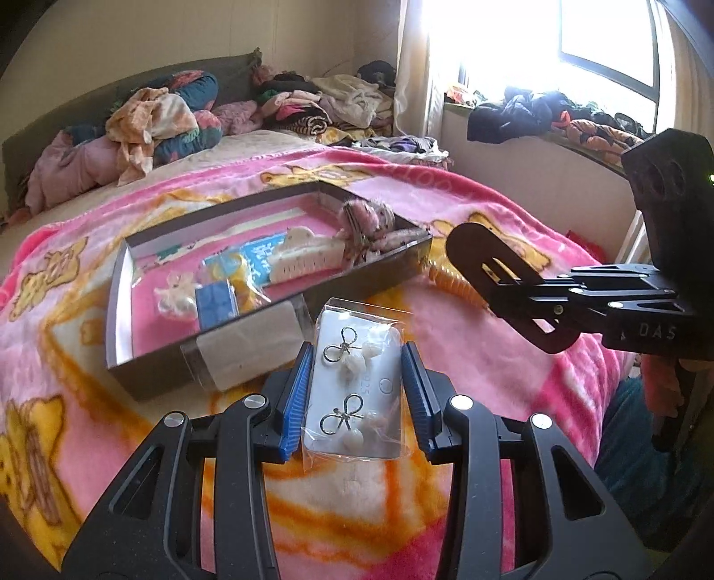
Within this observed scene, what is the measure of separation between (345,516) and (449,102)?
2.103 m

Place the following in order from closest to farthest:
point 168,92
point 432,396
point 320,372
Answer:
1. point 432,396
2. point 320,372
3. point 168,92

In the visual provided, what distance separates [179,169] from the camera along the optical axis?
71.6 cm

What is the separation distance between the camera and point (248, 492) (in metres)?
0.044

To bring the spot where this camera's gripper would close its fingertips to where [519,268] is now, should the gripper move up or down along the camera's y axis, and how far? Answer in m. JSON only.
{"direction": "up", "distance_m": 0.043}

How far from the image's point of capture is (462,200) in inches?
17.76

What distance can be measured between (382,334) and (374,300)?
0.123 m

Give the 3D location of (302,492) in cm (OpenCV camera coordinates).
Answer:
(-2.9, 11.4, 11.7)

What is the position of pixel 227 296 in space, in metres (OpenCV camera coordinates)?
(-0.094, 0.009, 0.186)

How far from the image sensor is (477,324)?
225mm

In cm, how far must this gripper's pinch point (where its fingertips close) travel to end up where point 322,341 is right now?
2.6

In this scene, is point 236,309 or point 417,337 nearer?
point 236,309

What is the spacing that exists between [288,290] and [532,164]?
1.607 meters

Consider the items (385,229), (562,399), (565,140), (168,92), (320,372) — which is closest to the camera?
(320,372)

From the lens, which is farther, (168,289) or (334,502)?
(168,289)

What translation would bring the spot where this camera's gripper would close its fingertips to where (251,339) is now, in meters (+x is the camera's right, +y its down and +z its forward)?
(-0.067, 0.001, 0.034)

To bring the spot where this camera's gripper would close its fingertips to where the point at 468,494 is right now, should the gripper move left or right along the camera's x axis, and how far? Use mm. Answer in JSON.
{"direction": "right", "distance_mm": 25}

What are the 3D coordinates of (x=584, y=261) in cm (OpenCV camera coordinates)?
(36.3, -3.7, 32.6)

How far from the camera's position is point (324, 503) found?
113mm

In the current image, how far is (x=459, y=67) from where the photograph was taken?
177.7 centimetres

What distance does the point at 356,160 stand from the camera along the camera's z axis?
0.643m

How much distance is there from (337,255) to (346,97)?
164.0 cm

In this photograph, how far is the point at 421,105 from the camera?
1507 mm

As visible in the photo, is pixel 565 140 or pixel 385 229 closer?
pixel 385 229

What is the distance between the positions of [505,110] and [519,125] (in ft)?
0.493

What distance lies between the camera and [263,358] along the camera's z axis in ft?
0.556

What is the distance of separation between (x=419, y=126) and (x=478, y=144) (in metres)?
0.414
